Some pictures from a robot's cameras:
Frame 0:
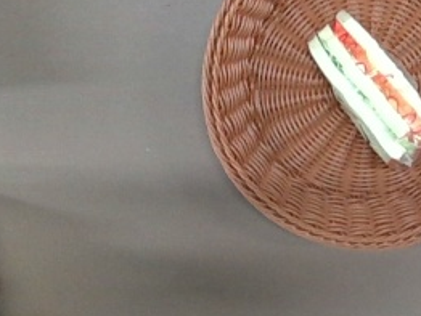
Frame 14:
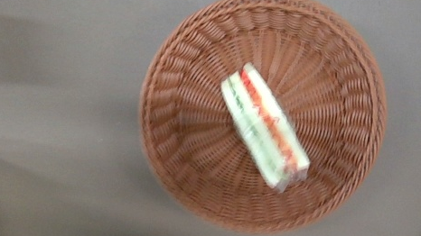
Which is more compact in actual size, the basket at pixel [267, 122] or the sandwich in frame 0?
The sandwich.
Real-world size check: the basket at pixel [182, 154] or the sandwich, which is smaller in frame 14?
The sandwich.
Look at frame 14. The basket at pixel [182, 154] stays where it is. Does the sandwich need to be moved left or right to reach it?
Left.
